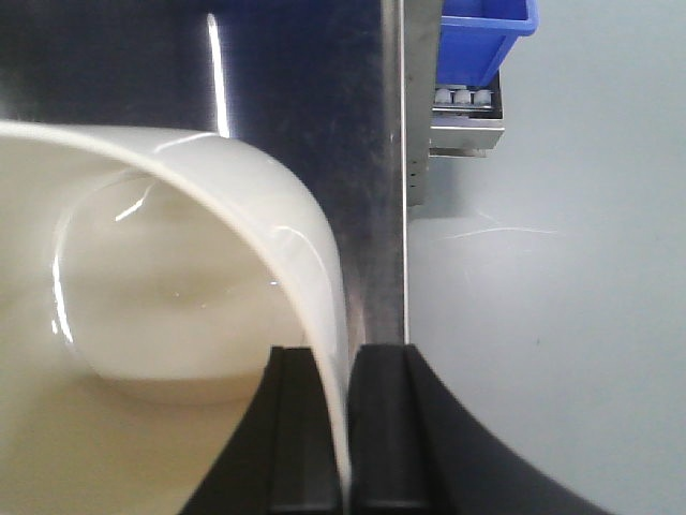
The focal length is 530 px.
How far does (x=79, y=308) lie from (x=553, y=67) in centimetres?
120.8

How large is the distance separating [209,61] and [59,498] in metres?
0.26

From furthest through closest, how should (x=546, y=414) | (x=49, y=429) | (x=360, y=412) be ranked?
(x=546, y=414) → (x=49, y=429) → (x=360, y=412)

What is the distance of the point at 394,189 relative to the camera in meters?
0.30

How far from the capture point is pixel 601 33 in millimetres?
1190

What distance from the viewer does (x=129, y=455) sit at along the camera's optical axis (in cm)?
16.7

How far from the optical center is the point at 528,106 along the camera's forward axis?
114.2 cm

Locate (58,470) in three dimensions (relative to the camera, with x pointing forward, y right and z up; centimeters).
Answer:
(15.3, -8.1, -6.6)

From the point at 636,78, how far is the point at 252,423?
4.269ft

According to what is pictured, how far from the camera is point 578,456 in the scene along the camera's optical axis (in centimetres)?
91.0

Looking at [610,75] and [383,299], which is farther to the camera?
[610,75]

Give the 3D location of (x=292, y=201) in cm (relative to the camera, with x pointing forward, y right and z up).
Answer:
(12.6, -1.2, 0.9)

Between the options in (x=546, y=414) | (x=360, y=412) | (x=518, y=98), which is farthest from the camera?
(x=518, y=98)

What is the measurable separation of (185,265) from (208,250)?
0.034ft

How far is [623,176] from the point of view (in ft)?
3.50

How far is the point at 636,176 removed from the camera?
1067mm

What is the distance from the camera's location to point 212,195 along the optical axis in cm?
9.0

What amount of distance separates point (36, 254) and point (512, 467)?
0.502ft

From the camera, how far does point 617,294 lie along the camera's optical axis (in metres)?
0.99

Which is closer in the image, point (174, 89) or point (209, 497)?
point (209, 497)

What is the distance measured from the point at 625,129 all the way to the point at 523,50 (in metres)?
0.28

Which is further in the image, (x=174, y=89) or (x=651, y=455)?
(x=651, y=455)

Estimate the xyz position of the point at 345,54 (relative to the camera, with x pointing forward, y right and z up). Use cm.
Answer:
(33.4, 0.2, 11.7)
